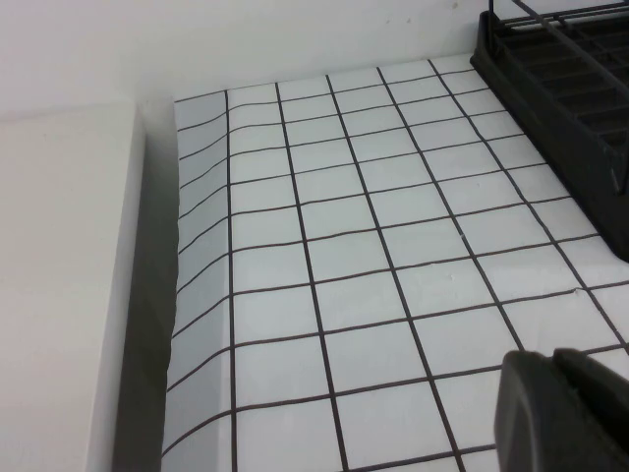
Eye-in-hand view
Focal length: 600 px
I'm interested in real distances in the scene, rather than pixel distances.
- the spot at pixel 483,412 to the spot at pixel 548,152 dist: 19.9 cm
- farther from lens, the spot at pixel 230,82 or the spot at pixel 269,212: the spot at pixel 230,82
- camera range to the spot at pixel 291,23: 48.2 cm
- real distance the spot at pixel 230,82 to the spot at pixel 291,23: 7.1 cm
- further back: the spot at pixel 95,111 or the spot at pixel 465,171: the spot at pixel 95,111
- the spot at pixel 548,152 depth estimate: 39.1 cm
- camera-to-spot at pixel 483,412 distance: 26.5 cm
